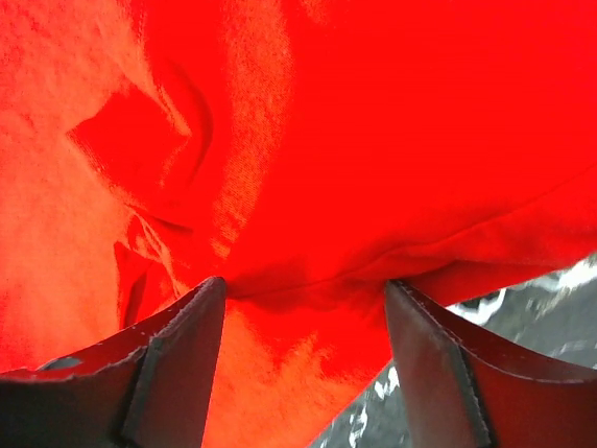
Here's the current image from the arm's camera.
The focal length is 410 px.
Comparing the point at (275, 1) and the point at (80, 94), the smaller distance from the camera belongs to the point at (275, 1).
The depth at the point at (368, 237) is 0.13 m.
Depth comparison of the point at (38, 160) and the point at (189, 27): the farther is the point at (38, 160).
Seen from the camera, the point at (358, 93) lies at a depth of 0.12 m.
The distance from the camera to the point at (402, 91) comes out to 0.12 m.
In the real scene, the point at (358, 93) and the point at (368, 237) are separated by 0.05 m, point to point.
